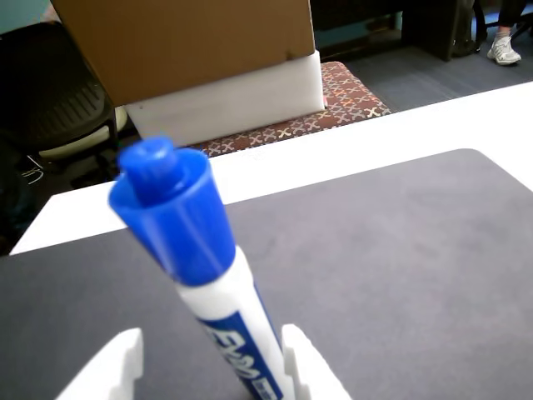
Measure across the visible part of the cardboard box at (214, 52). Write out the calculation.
True span ≈ 40.9 cm
Edge pixels: (82, 52), (312, 52)
Span in the image = 312 - 82 = 230 px
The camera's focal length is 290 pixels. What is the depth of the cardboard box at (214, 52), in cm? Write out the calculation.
Depth = focal length * true span / span in the image = 290 * 40.9 / 230 = 51.6 cm
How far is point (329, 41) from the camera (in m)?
2.58
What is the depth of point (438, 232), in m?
0.17
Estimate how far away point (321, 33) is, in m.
2.52
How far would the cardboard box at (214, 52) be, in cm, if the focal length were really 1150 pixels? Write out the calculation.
Depth = focal length * true span / span in the image = 1150 * 40.9 / 230 = 204.5 cm
